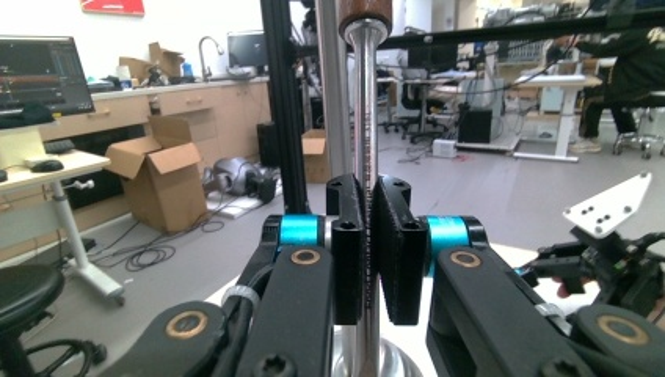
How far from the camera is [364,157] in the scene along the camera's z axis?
0.354ft

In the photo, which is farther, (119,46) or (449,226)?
(119,46)

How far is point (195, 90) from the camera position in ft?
8.669

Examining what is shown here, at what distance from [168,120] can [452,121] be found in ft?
9.408

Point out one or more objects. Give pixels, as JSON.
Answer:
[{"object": "rod", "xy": [364, 118]}]

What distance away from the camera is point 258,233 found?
2010 millimetres

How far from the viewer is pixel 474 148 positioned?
3410 mm

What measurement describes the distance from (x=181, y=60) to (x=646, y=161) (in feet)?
13.104

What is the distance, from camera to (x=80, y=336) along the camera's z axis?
51.06 inches

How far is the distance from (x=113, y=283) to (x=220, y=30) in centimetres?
259.1

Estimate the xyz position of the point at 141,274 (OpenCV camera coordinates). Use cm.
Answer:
(-94.0, 42.1, 166.8)

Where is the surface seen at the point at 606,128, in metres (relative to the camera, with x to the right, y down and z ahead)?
(2.744, -0.607, 3.387)

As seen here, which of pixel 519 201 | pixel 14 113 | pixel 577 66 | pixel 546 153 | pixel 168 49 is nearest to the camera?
pixel 14 113

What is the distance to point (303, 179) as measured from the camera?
1.489 meters

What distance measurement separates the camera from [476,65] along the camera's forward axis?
3704mm

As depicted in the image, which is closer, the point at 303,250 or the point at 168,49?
the point at 303,250

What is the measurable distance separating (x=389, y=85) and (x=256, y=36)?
6.211 feet

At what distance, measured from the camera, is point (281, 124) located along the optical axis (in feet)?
4.533
